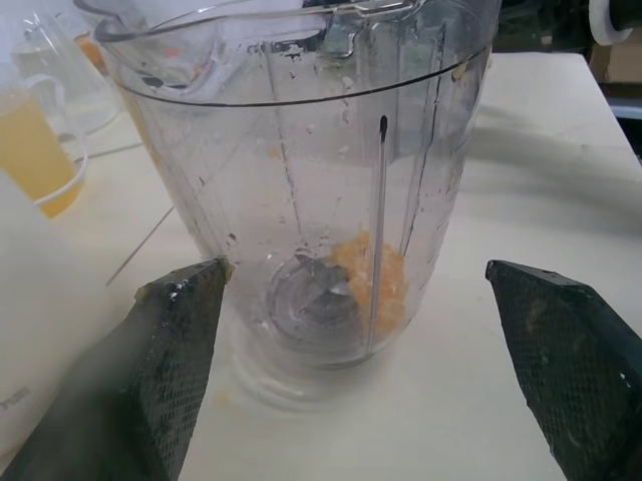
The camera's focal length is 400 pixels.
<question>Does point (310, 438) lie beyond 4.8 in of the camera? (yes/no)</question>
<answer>Yes.</answer>
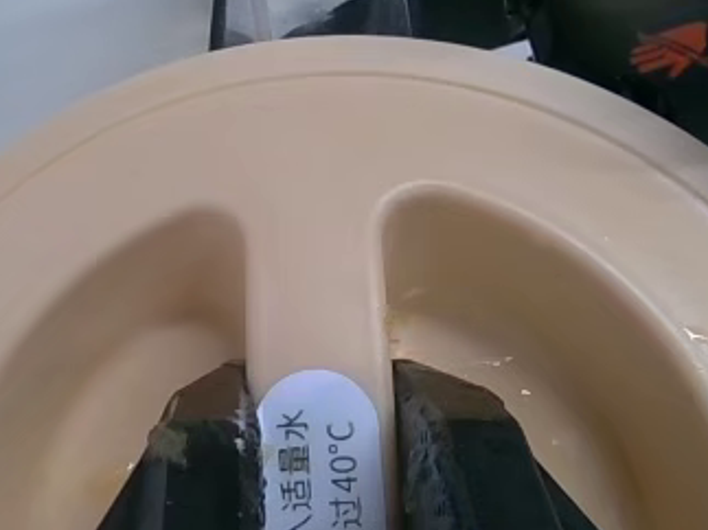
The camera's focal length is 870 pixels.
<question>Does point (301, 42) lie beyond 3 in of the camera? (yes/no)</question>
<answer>Yes.</answer>
